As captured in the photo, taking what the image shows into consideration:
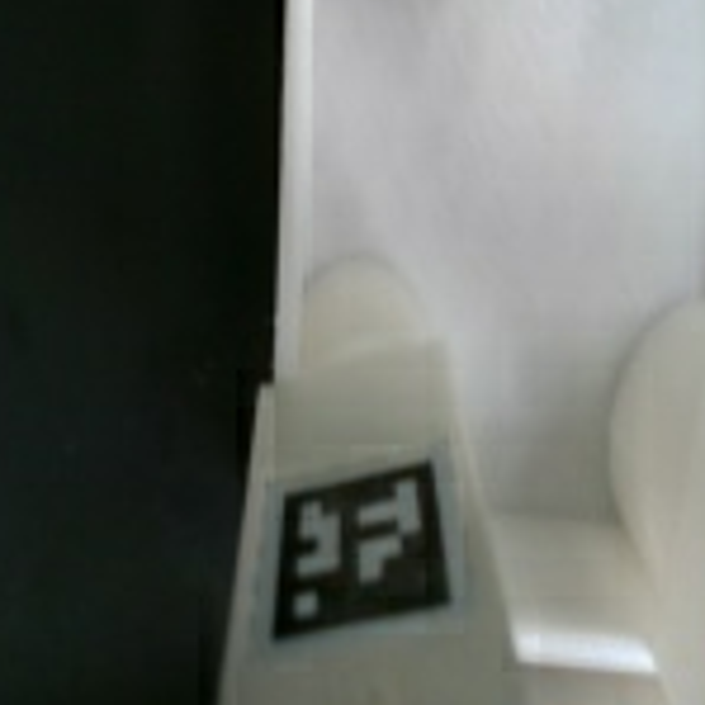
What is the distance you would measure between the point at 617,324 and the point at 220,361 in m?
0.081

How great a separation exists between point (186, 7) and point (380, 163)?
0.129 feet

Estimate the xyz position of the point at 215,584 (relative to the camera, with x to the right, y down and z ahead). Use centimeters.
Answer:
(-3.0, 2.8, 16.0)

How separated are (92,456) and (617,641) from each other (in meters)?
0.105

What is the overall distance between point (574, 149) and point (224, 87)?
0.220ft

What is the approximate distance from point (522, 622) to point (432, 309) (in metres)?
0.038

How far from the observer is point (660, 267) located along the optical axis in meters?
0.153

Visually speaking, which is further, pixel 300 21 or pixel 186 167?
pixel 186 167

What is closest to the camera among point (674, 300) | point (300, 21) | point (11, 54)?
point (300, 21)

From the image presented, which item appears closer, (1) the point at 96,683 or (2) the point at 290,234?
(2) the point at 290,234

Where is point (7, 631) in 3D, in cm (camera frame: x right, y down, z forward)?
(-7.5, 3.4, 15.8)

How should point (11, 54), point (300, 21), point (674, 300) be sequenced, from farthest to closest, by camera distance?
point (674, 300), point (11, 54), point (300, 21)

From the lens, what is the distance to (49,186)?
14.0cm

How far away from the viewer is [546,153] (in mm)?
146

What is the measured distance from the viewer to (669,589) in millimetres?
136

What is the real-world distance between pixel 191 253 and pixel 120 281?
0.014 m

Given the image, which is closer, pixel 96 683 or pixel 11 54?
pixel 11 54

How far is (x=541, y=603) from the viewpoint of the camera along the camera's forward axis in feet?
0.465

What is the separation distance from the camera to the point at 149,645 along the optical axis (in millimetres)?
162

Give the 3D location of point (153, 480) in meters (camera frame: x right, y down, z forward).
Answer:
(-0.042, 0.015, 0.154)

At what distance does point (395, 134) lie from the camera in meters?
0.143

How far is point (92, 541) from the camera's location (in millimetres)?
156

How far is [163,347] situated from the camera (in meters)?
0.148
